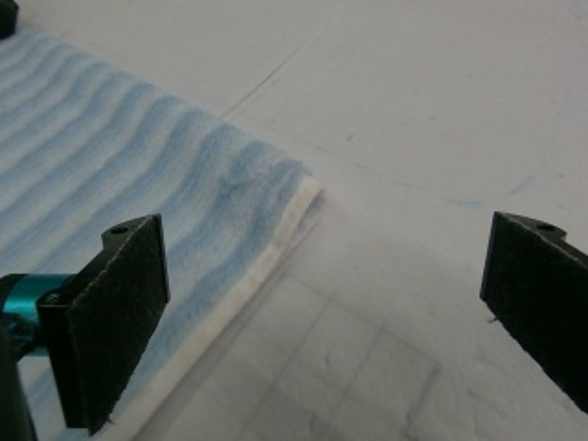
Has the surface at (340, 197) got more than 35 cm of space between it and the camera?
No
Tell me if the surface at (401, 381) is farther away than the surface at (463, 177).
No
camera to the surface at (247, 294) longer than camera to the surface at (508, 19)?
No
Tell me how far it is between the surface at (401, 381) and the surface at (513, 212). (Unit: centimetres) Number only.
8.0
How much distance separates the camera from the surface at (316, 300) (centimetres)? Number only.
13.8
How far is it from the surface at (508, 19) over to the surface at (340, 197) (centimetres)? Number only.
15.3
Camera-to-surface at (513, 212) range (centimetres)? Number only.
15.4
